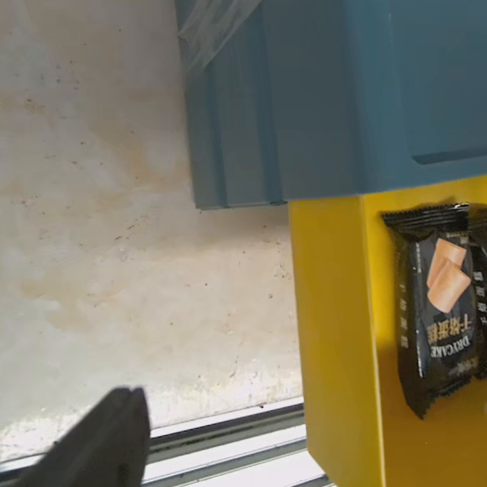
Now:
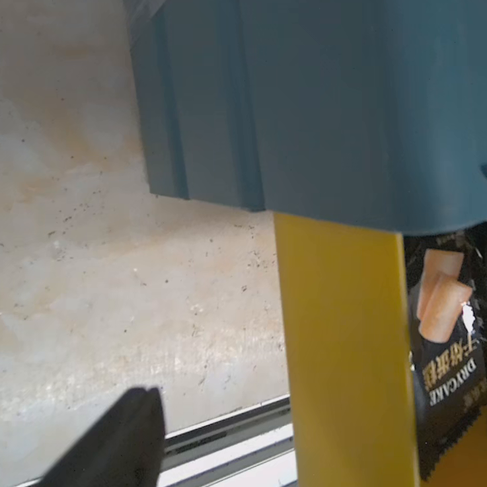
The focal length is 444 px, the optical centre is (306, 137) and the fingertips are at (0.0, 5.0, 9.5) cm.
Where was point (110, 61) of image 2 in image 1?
[168, 103]
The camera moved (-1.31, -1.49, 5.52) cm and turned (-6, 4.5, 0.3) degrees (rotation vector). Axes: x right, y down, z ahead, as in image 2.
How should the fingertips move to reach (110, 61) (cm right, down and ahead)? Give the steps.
Match in image 1: (168, 103)
Lens distortion: small
Corrected for the turn = (168, 103) rotated by (6, -4.5, -0.3) degrees = (126, 55)
Disparity in x = 126 - 110 = 16 px
Pixels from centre = 126 - 306 = -180 px
Depth = (focal length · move right - pixels from centre · move ahead) / disparity = (444 · (-1.31) - (-180) · 5.52) / 16 = (-581.64 - (-993.6)) / 16 = 411.96 / 16 = 25.7 cm
Right of the camera ≈ -11.5 cm
Down from the camera ≈ -4.2 cm
From the fingertips = (right, down, depth) - fingertips = (-11.5, -4.2, 25.7) - (0.0, 5.0, 9.5) = (-11.5, -9.2, 16.2) cm
Between the fingers? no
